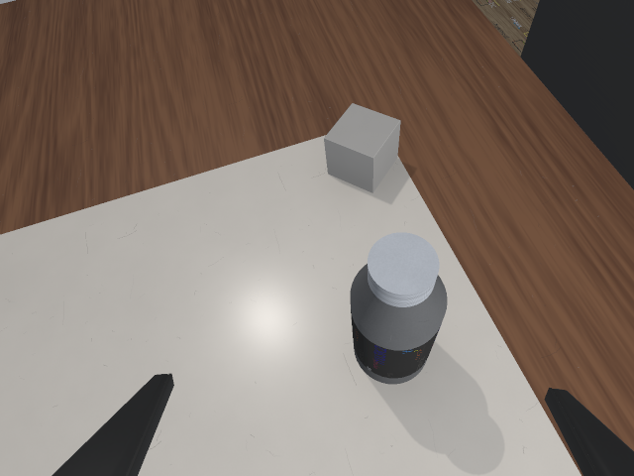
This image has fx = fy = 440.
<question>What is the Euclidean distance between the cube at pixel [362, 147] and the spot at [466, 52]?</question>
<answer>195 millimetres</answer>
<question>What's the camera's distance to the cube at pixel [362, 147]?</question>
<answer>319 millimetres</answer>
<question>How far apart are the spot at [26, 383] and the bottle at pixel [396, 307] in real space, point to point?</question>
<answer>259 millimetres</answer>
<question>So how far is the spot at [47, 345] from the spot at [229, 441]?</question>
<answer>150 millimetres</answer>
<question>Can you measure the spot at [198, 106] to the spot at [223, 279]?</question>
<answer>193 millimetres</answer>
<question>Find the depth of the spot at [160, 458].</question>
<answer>262 millimetres</answer>
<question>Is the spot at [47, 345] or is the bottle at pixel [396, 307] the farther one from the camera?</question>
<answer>the spot at [47, 345]</answer>
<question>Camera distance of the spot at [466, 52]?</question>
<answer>429 millimetres</answer>
